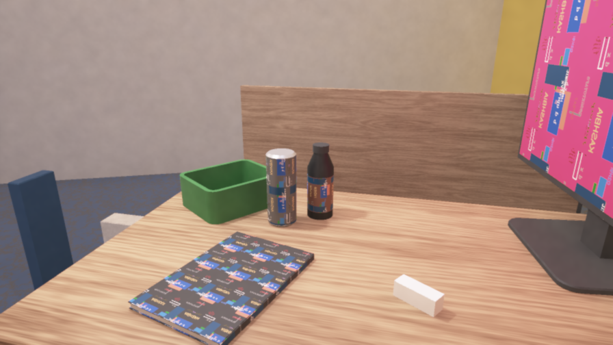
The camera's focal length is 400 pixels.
Of the bin at (228,198) and the book at (222,287), the lower depth value goes to the book.
Of the can at (281,187) and point (531,200), the lower depth value goes to the can at (281,187).
Of point (271,223) and point (210,281), the lower depth value goes to point (210,281).
Of point (383,315) and point (572,14), the lower depth value goes to point (383,315).
Of the bottle at (320,183) and point (542,297), the lower depth value goes to point (542,297).
The depth of point (558,239) is 0.656 m.
